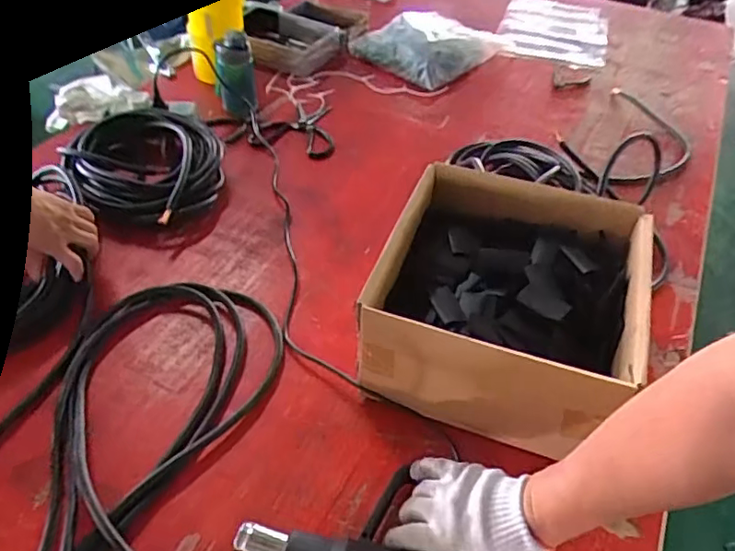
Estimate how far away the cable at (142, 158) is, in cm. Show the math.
Edge pixels: (58, 153), (223, 153)
True span ≈ 29.1 cm
Span in pixels = 223 - 58 = 165 px
Focal length ≈ 580 px
Distance = focal length * true span / span in pixels = 580 * 29.1 / 165 = 102.3 cm
